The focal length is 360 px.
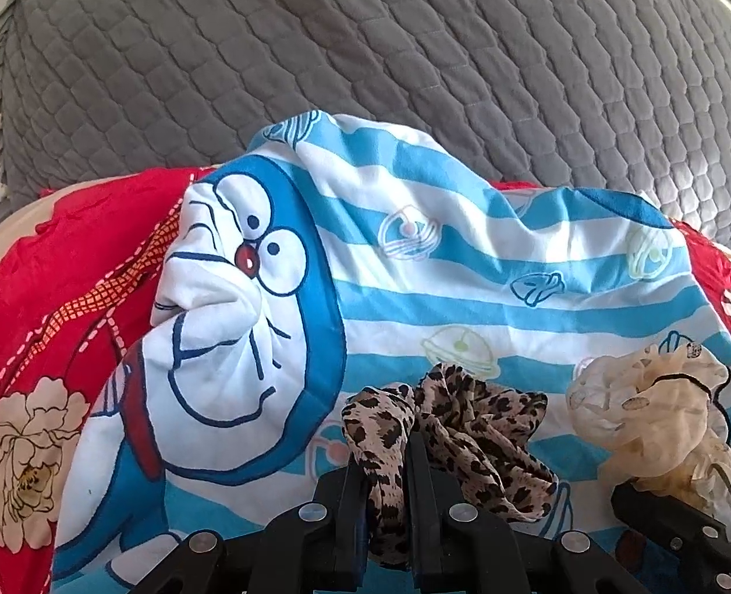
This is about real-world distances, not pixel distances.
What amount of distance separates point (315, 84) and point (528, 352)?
368 millimetres

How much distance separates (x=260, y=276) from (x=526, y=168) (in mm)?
386

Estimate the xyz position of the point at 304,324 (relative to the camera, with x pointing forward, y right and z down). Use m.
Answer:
(0.185, -0.032, 0.014)

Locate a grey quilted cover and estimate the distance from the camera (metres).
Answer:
[397, 55], 0.346 metres

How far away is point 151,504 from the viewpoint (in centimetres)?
9.1

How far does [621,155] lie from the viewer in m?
0.397

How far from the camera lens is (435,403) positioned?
0.382 ft

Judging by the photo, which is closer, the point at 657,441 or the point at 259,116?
the point at 657,441

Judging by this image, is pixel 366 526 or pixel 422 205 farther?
pixel 422 205

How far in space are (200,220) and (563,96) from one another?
45.3 centimetres

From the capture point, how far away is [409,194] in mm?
180

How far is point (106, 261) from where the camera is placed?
0.673 feet

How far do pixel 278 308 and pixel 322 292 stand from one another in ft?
0.083

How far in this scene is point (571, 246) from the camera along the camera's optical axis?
178 millimetres

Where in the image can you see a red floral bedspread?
[8,370]

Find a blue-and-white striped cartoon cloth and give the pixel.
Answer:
(456,275)

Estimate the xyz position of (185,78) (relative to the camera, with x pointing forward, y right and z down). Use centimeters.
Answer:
(34.1, -22.1, -27.4)

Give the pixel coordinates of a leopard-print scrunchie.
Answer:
(456, 433)

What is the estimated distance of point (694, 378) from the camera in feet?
0.287

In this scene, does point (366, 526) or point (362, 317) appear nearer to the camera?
point (366, 526)

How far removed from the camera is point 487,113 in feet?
1.255
